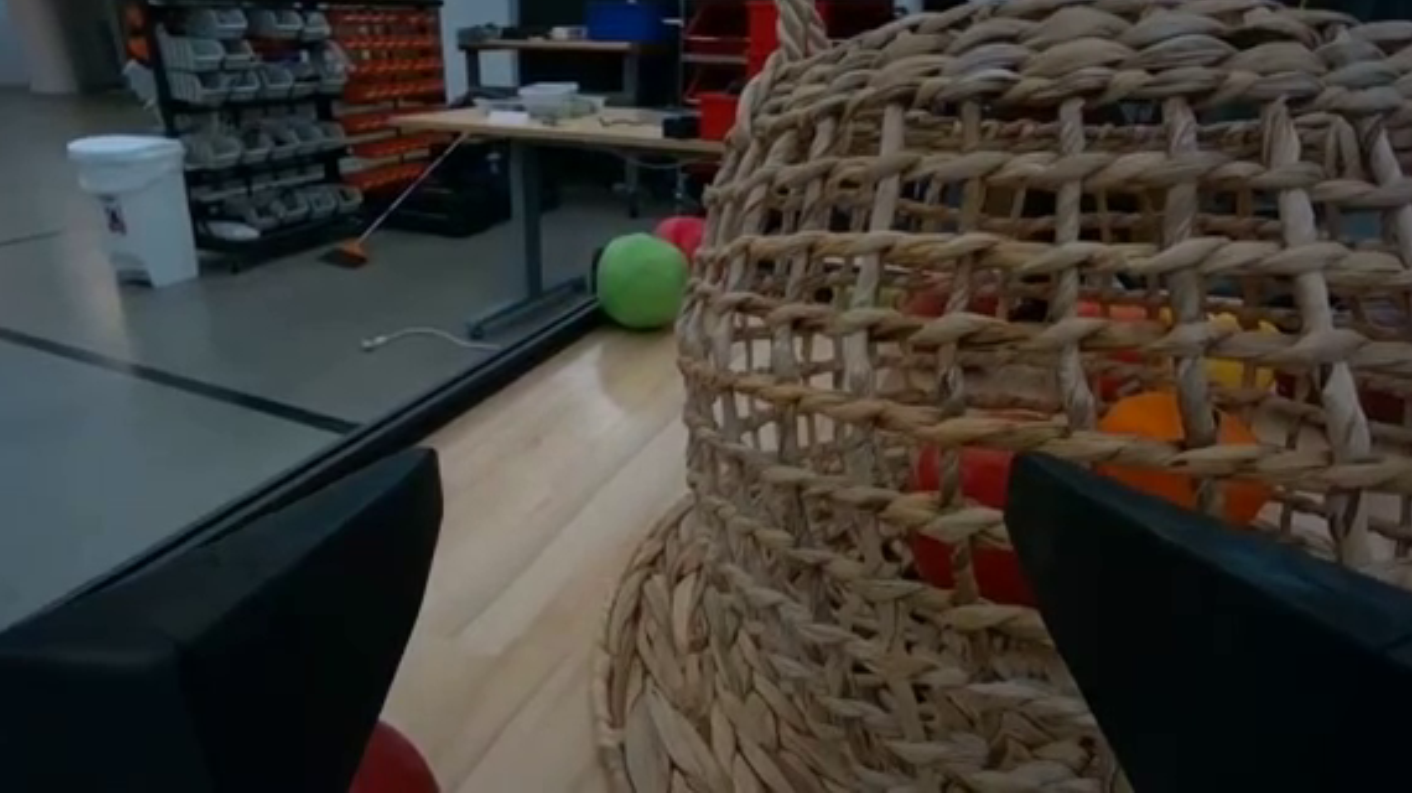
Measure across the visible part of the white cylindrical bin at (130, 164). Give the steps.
Actual size ~ 51.1 cm
Opposite edges: (123, 138), (141, 278)
Size in the image = sqrt((141 - 123)**2 + (278 - 138)**2) = 141 px
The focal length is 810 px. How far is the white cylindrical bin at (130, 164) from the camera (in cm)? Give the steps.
Distance from the camera = focal length * actual size / size in the image = 810 * 51.1 / 141 = 293.6 cm
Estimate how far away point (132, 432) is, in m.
2.08
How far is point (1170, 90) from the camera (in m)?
0.15
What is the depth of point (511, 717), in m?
0.28
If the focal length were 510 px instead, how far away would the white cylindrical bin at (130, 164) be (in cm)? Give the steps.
Distance from the camera = focal length * actual size / size in the image = 510 * 51.1 / 141 = 184.8 cm
